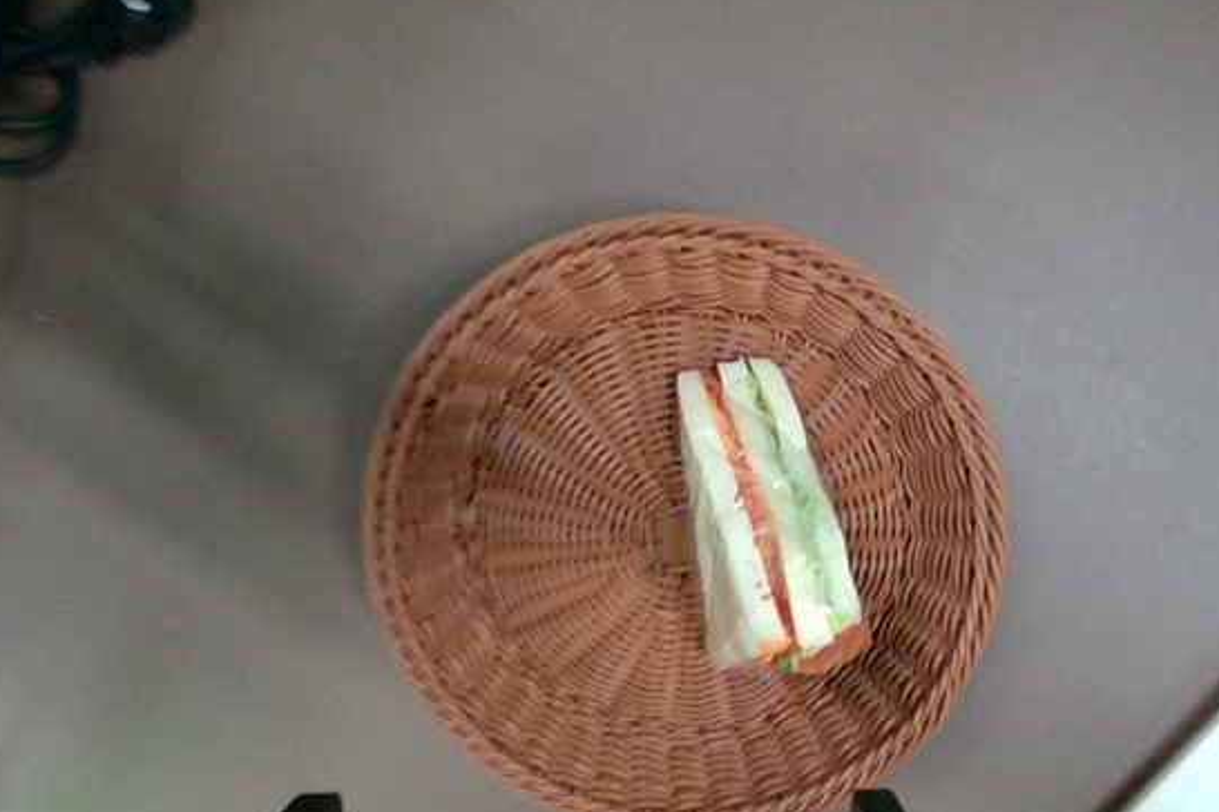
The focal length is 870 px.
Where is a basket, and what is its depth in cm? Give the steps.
Location: (498, 529)
Opposite edges: (366, 480), (1000, 571)
Size in the image = sqrt((1000 - 366)^2 + (571 - 480)^2) = 640 px
Physical size: about 28.8 cm
Depth = focal length * physical size / size in the image = 870 * 28.8 / 640 = 39.1 cm
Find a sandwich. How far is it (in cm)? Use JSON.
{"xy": [762, 514], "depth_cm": 34.7}
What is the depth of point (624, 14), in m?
0.387
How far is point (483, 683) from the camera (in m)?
0.430
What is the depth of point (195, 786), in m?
0.495
